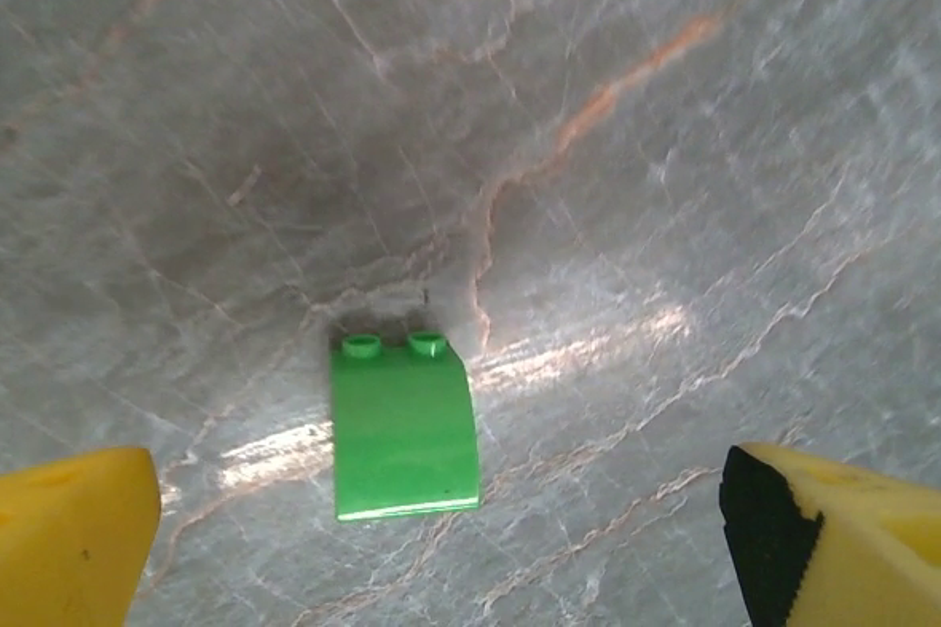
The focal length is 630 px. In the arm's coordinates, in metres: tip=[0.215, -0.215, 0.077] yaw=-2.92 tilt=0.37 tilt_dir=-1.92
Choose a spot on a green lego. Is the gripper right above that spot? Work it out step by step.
Green lego: at (407, 460)
Spot straight below the gripper: (386, 366)
Gap right in the picture ≈ 0.002 m
Gap up in the picture ≈ -0.017 m
Picture right, in the arm's axes = (cos(yaw), sin(yaw)) = (cos(-2.92), sin(-2.92)) = (-0.976, -0.220)
Picture up, in the arm's axes = (-sin(yaw), cos(yaw)) = (0.220, -0.976)
Move = gap right · picture right + gap up · picture up = 0.002 · (-0.976, -0.220) + (-0.017) · (0.220, -0.976) = (-0.006, 0.016) m
Goal = tip + move = (0.215, -0.215) + (-0.006, 0.016) = (0.209, -0.199) m
Distance to move = √((-0.006)² + 0.016²) = 0.017 m
Lined up (within 0.02 m)? 0.017 < 0.02, so yes
